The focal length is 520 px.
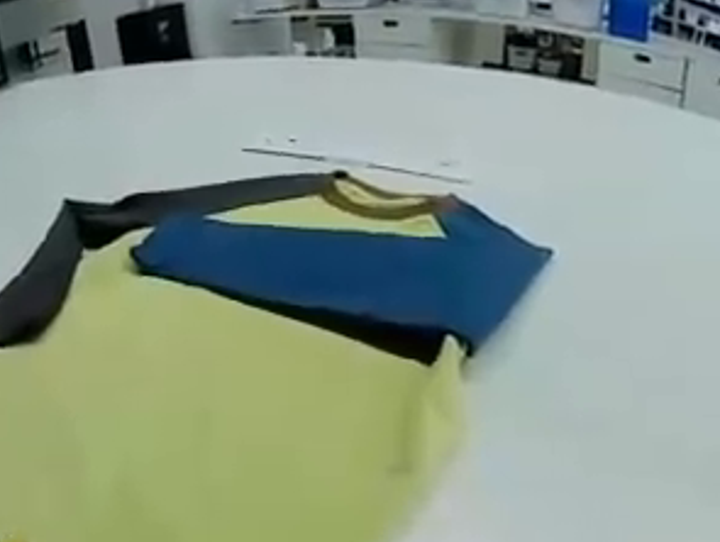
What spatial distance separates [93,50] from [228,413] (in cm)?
349.2

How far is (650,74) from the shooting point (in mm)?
1852

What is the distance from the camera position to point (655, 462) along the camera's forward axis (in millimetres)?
232

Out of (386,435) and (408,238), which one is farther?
(408,238)

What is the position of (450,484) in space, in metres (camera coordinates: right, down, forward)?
(0.045, 0.102, 0.231)

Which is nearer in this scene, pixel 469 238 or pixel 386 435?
pixel 386 435

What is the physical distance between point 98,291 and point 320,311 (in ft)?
0.606

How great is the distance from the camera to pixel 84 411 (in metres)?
0.267

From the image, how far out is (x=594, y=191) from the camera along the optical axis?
1.683 feet

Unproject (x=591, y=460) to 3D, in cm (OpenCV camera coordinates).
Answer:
(12.4, 9.5, 23.7)

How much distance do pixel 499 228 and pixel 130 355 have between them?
12.28 inches

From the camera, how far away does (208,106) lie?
2.777ft

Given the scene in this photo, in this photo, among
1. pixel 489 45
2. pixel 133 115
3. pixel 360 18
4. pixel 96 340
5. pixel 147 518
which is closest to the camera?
pixel 147 518

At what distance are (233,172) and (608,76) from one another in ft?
6.540

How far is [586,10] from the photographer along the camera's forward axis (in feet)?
6.565

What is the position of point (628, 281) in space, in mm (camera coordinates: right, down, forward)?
(215, 5, 371)

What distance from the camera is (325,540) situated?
0.203 metres

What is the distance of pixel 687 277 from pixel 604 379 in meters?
0.174

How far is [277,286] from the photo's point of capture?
1.185 feet

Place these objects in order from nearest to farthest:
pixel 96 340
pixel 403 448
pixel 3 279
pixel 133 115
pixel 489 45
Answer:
pixel 403 448 → pixel 96 340 → pixel 3 279 → pixel 133 115 → pixel 489 45

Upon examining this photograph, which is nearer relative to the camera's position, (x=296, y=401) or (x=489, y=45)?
(x=296, y=401)

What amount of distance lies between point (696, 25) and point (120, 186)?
620.6cm

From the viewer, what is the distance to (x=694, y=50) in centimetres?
202.0
